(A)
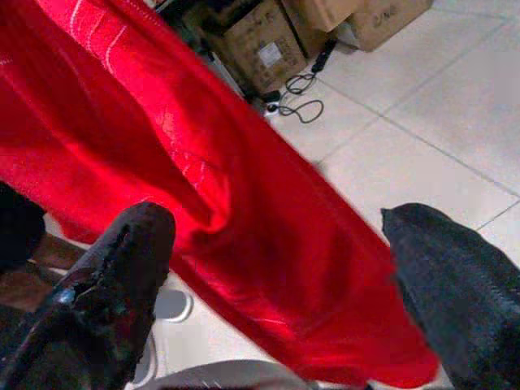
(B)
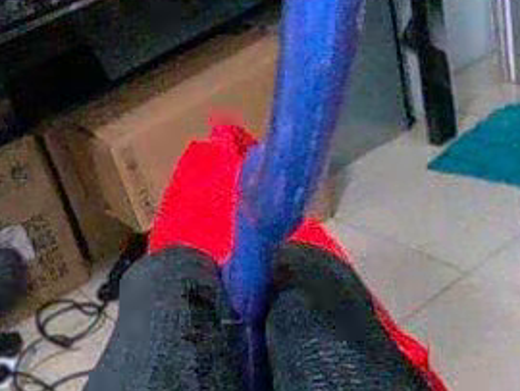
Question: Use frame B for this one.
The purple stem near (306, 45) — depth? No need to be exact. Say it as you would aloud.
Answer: Six centimetres.

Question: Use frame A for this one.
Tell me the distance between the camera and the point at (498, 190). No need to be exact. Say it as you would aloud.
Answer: Eighty-two centimetres.

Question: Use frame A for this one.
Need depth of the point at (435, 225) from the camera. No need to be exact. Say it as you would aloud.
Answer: Eight centimetres.

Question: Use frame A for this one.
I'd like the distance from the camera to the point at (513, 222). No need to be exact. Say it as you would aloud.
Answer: Seventy-seven centimetres.

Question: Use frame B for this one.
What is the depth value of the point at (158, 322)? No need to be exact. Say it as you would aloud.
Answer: Seven centimetres.

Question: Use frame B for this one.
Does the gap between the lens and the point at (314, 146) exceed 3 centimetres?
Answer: Yes.

